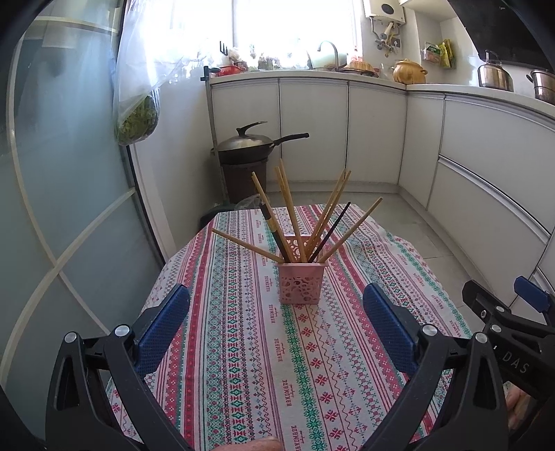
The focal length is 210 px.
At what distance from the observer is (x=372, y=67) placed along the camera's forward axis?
3.461 feet

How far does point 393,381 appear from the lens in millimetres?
211

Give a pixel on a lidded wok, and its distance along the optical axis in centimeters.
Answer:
(250, 142), 95.5 centimeters

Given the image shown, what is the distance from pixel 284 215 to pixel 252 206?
340mm

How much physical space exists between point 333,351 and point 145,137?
466 mm

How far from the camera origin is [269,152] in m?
1.018

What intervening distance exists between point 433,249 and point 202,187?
1197mm

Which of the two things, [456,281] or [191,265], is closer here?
[191,265]

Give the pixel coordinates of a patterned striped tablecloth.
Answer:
(243, 347)

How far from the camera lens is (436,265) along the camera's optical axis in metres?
0.742

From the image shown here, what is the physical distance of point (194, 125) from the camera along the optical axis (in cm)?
89.3

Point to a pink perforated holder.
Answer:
[300, 282]

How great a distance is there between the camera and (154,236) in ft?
1.481

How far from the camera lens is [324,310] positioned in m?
0.341

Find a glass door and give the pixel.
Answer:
[52,208]

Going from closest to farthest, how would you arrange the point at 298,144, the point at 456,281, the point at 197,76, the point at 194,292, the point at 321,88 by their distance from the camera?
1. the point at 194,292
2. the point at 456,281
3. the point at 197,76
4. the point at 321,88
5. the point at 298,144

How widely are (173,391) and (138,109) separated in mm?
428

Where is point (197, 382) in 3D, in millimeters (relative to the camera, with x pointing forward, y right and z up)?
(229, -113, -220)

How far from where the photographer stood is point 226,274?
1.391 ft

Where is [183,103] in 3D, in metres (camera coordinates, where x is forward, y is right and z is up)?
(0.747, -0.404, 0.532)

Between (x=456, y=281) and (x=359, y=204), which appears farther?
(x=359, y=204)
